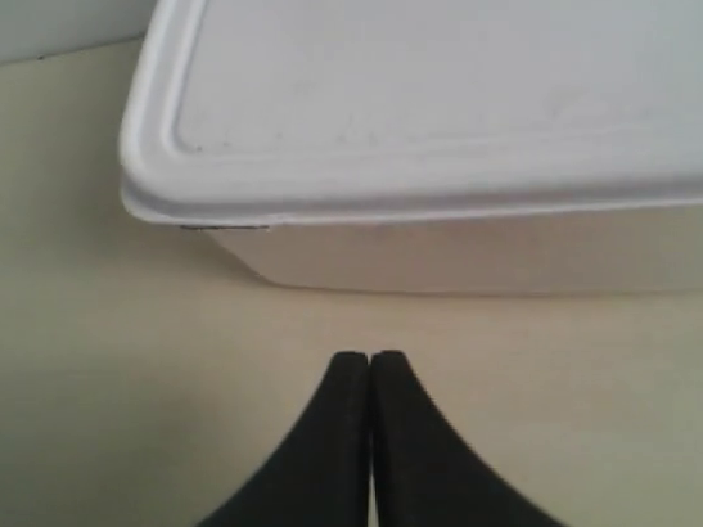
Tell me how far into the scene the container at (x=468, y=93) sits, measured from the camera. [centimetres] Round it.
About 13 cm.
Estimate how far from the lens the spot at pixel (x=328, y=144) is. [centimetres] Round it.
The spot at pixel (x=328, y=144) sits about 14 cm away.
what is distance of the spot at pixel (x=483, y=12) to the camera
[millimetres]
I'd estimate 139 mm.
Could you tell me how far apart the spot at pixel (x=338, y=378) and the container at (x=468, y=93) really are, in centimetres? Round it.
Roughly 7 cm.
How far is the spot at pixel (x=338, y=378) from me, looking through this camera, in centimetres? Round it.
10 cm.
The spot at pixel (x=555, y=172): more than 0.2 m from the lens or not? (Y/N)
N
